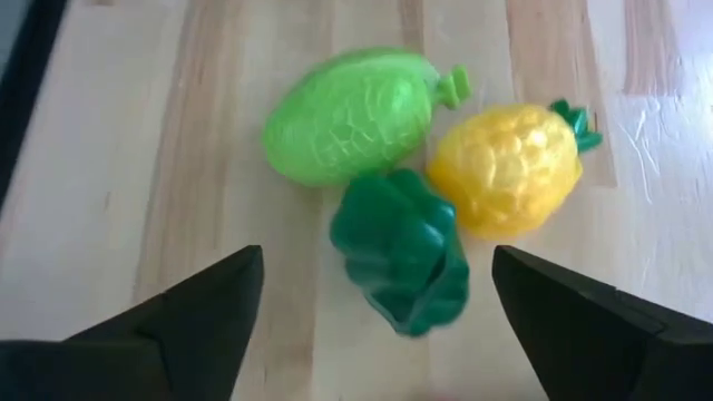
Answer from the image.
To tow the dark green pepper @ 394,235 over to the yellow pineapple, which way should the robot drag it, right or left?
Right
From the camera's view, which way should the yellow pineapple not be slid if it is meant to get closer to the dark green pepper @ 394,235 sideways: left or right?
Right
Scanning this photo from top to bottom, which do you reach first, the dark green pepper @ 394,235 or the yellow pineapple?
The yellow pineapple
